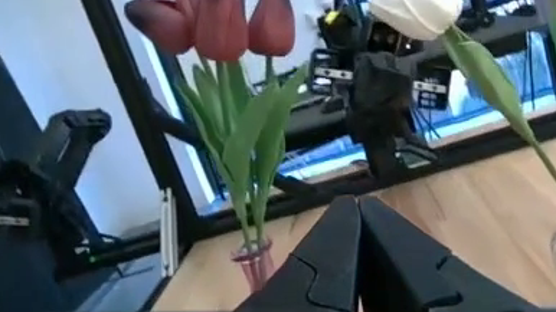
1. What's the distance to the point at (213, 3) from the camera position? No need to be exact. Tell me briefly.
1ft.
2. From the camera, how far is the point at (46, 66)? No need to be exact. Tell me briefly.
Estimated at 10ft.
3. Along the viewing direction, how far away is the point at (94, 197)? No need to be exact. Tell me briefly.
Roughly 11ft from the viewpoint.
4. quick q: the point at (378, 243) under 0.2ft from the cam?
Nope.
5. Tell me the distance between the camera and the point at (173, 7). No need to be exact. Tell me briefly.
1ft, roughly.
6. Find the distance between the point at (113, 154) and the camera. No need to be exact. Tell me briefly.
Somewhere near 11ft.
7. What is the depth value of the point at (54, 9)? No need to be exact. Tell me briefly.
Roughly 10ft.
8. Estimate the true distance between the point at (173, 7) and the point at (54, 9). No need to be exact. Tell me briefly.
Best guess: 11ft.
